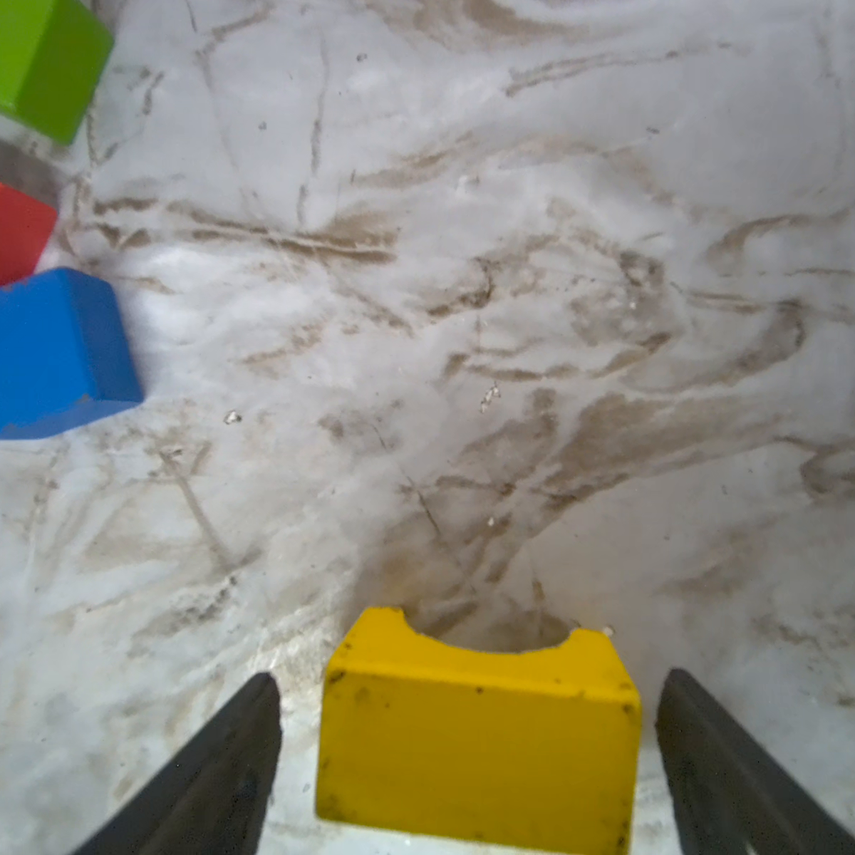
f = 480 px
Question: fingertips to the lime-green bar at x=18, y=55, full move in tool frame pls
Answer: 10.2 centimetres to the left, 10.9 centimetres up and 7.3 centimetres forward

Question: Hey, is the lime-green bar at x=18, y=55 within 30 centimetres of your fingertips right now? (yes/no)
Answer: yes

